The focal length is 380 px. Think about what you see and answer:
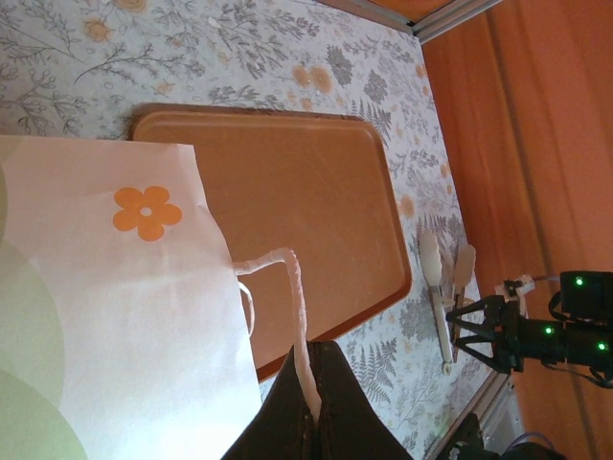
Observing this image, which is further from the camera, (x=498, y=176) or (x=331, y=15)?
(x=498, y=176)

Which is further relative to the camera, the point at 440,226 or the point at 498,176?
the point at 498,176

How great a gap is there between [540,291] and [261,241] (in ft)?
2.067

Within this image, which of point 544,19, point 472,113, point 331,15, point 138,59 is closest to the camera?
point 138,59

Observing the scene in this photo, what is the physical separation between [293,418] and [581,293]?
1.818 ft

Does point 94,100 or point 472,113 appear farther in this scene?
point 472,113

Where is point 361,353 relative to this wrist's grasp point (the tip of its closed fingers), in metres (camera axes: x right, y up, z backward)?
(0.070, -0.130, -0.396)

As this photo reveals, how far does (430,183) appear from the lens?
698 millimetres

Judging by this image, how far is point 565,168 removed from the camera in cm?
67.8

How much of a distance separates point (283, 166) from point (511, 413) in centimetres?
75.5

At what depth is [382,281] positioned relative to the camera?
54.1 centimetres

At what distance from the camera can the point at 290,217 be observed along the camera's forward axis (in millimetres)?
435

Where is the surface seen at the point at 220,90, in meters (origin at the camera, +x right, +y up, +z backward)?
(-0.092, 0.148, -0.398)

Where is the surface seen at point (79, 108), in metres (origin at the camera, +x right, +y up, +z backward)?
(-0.184, 0.097, -0.299)

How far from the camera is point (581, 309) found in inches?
18.68

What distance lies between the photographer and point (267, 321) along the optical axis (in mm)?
391

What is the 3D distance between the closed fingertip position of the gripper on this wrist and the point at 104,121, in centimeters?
30.2

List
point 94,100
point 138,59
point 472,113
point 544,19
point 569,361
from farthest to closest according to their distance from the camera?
point 472,113 → point 544,19 → point 569,361 → point 138,59 → point 94,100

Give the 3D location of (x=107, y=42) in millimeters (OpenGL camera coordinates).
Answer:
(-174, 163, -323)

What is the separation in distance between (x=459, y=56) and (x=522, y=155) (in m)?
0.245

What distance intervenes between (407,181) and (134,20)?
45.9 cm

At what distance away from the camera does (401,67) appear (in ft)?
2.269

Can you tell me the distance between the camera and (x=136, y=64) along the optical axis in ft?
1.107

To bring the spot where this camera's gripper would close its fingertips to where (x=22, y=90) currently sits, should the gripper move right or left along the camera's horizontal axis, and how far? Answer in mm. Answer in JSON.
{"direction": "left", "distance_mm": 212}

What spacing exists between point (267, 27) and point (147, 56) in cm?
17.8

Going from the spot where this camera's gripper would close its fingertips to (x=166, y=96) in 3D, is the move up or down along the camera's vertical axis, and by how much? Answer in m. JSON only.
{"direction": "up", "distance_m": 0.159}

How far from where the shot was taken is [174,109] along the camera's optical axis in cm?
35.6
